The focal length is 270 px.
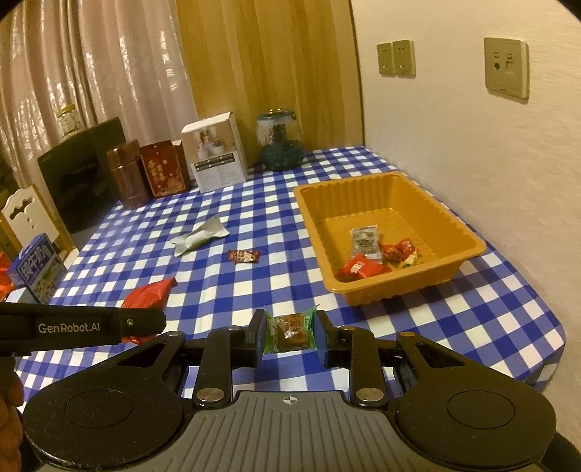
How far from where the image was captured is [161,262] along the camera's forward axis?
18.65 inches

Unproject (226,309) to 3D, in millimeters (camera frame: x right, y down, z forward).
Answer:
(-85, 79, 357)

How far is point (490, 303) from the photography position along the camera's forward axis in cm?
27.9

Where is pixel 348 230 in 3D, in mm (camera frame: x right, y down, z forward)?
(102, -36, 462)

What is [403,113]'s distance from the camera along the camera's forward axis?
548 millimetres

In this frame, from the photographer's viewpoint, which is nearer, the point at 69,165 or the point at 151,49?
the point at 69,165

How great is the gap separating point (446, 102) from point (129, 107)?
1678 millimetres

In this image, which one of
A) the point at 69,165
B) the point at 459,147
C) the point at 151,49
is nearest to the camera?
the point at 459,147

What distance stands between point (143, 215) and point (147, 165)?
0.483 ft

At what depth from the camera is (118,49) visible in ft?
3.40

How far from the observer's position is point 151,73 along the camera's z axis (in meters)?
1.20

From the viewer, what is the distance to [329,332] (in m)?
0.10

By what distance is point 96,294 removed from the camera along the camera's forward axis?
0.42 m

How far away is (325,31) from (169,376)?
876mm

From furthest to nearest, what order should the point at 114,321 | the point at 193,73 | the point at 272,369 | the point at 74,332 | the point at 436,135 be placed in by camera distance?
the point at 193,73, the point at 436,135, the point at 272,369, the point at 114,321, the point at 74,332

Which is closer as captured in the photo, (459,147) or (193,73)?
(459,147)

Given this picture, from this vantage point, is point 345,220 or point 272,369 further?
point 345,220

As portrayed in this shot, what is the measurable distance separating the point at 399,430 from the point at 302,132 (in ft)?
2.78

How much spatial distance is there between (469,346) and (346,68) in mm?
793

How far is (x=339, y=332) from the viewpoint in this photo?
0.10 metres

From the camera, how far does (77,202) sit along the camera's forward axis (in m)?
0.84

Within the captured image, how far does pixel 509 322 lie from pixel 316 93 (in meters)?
0.76

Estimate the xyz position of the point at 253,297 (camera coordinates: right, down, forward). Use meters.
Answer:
(-0.050, 0.063, 0.368)
